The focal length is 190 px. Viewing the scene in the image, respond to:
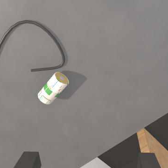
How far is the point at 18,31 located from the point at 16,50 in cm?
3.8

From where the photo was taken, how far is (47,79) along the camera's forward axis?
0.392 m

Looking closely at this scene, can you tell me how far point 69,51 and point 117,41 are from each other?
0.092m

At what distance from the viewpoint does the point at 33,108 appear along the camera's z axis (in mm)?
431

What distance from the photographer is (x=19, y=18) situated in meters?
0.338

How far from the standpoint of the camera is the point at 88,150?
0.479 m

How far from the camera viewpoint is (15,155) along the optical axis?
51.0 centimetres

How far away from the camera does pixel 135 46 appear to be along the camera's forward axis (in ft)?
1.116

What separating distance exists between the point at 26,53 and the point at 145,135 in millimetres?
1216

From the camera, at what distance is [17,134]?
1.550 ft

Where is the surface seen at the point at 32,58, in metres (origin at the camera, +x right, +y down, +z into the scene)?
(-0.099, -0.050, 0.372)

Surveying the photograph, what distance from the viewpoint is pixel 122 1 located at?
0.307 meters

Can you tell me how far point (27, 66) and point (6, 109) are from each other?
0.418 feet

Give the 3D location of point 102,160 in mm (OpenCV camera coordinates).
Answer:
(163, 675, 1645)

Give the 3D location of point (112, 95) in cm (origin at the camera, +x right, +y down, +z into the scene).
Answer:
(6.0, 2.5, 39.5)

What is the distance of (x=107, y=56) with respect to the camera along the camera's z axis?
0.355 m
